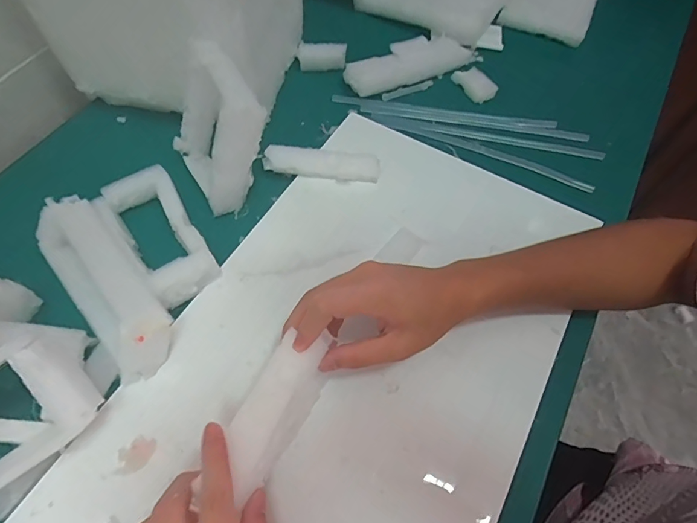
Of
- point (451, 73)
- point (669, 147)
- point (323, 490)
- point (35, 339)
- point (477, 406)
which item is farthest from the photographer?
point (669, 147)

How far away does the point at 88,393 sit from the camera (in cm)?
30.0

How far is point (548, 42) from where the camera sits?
600 mm

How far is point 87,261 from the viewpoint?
355 mm

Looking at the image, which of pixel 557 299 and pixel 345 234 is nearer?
pixel 557 299

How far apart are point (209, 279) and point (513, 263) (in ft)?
0.863

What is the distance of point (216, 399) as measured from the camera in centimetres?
35.2

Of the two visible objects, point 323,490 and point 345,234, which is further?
point 345,234

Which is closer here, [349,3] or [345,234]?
[345,234]

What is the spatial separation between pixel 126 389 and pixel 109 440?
3.8 centimetres

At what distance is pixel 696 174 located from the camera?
0.911 metres

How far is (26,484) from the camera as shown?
0.320 metres

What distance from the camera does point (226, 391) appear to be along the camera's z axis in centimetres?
35.5

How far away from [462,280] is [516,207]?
0.157 metres

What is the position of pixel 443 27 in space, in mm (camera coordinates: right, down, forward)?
(126, -310, 577)

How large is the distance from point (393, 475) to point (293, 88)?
1.462ft

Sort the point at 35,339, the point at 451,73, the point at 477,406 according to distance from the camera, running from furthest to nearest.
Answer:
the point at 451,73, the point at 477,406, the point at 35,339

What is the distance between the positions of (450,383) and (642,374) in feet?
3.483

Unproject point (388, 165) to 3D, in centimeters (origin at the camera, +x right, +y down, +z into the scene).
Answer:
(4.2, -10.2, 46.5)

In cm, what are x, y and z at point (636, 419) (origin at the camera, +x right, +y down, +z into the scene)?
(72.4, 39.7, 109.5)

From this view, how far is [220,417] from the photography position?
13.59 inches

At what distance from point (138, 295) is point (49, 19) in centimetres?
30.2

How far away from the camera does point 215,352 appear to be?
14.58 inches
